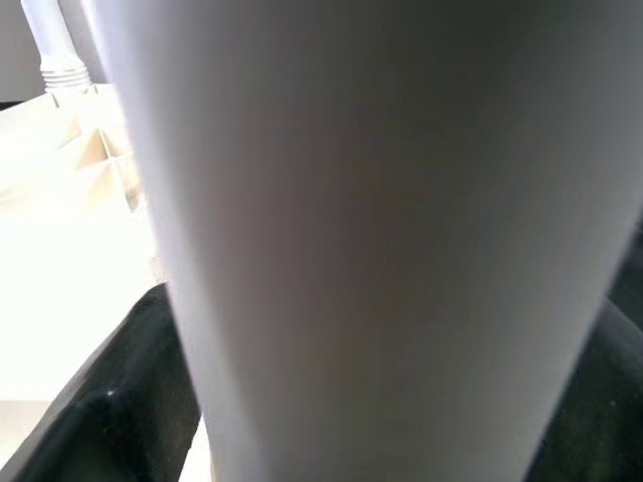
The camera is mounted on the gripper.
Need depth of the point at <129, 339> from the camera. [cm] approximately 6cm
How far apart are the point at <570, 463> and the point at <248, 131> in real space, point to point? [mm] approximately 69mm
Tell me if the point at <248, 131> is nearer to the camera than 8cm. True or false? true
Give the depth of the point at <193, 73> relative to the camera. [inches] approximately 2in
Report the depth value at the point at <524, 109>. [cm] approximately 4cm
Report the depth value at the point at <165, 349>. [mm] approximately 65mm
